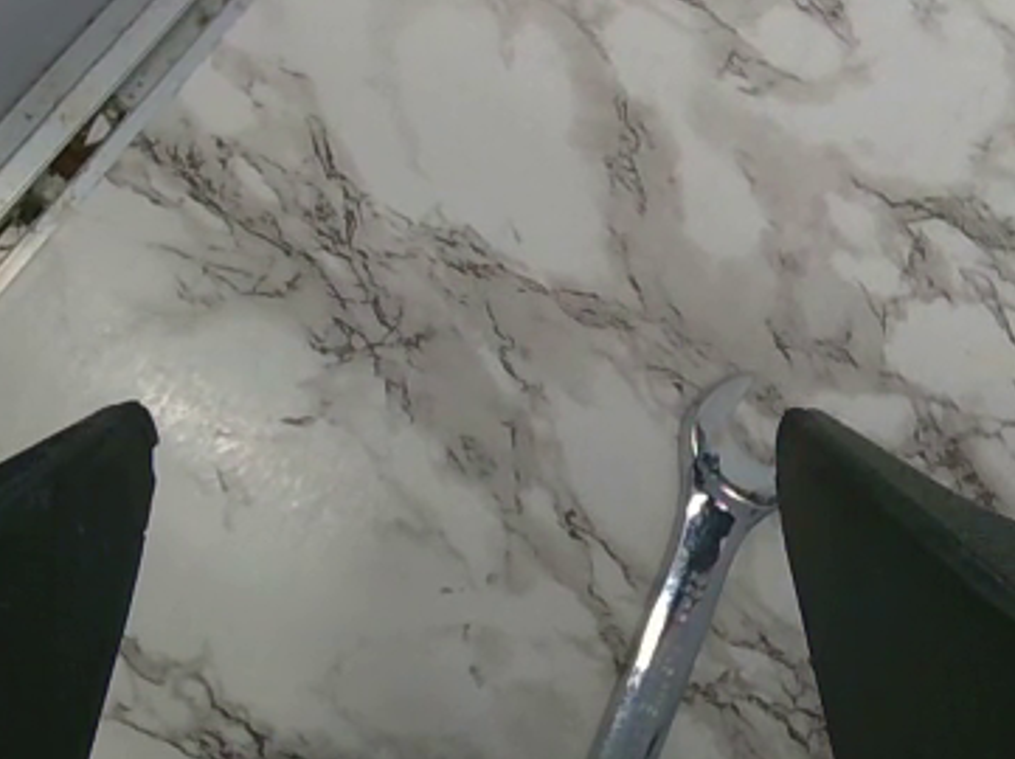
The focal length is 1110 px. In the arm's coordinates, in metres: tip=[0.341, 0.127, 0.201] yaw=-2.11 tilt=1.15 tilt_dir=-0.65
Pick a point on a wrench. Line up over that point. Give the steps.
Wrench: at (673, 622)
Going straight down, the gripper lands at: (324, 519)
Offset right in the image ≈ 0.108 m
Offset up in the image ≈ -0.029 m
Image right, in the arm's axes = (cos(yaw), sin(yaw)) = (cos(-2.11), sin(-2.11)) = (-0.513, -0.858)
Image up, in the arm's axes = (-sin(yaw), cos(yaw)) = (0.858, -0.513)
Move = offset right * image right + offset up * image up = 0.108 * (-0.513, -0.858) + (-0.029) * (0.858, -0.513) = (-0.080, -0.078) m
Target = tip + move = (0.341, 0.127) + (-0.080, -0.078) = (0.261, 0.049) m
Distance to move = sqrt((-0.080)^2 + (-0.078)^2) = 0.112 m
Lined up already (within 0.02 m)? 0.112 >= 0.02, so no
